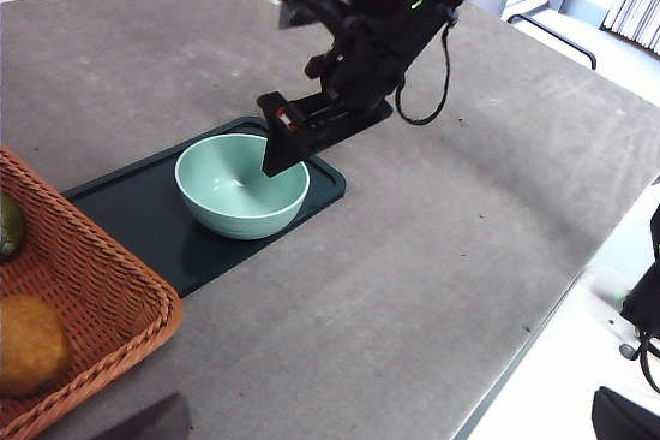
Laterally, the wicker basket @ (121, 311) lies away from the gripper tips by 21 cm left.
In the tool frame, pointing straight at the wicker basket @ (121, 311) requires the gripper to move down.
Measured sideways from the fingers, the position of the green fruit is 30 cm left.
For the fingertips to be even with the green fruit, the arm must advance 31 cm.
